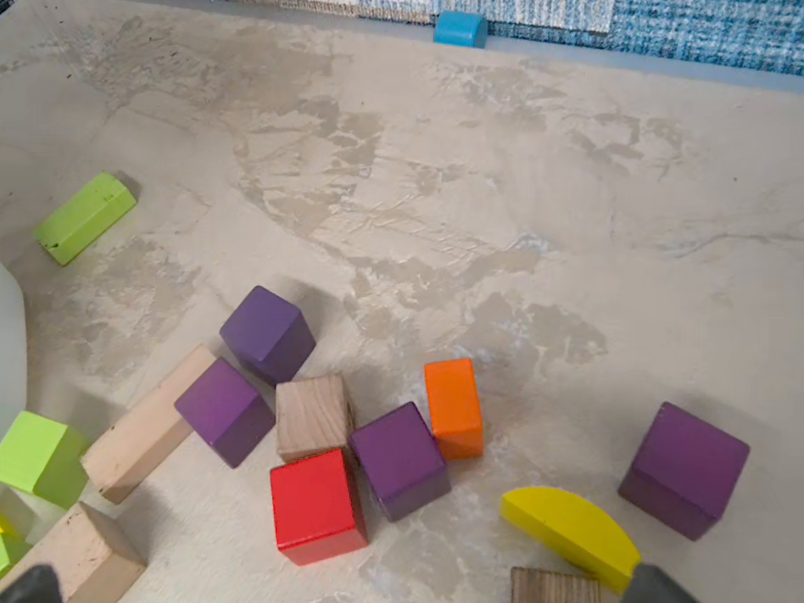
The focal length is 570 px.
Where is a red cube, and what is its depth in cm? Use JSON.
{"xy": [316, 514], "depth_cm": 21.7}
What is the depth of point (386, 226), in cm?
32.7
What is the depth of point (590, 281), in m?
0.280
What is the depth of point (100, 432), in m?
0.292
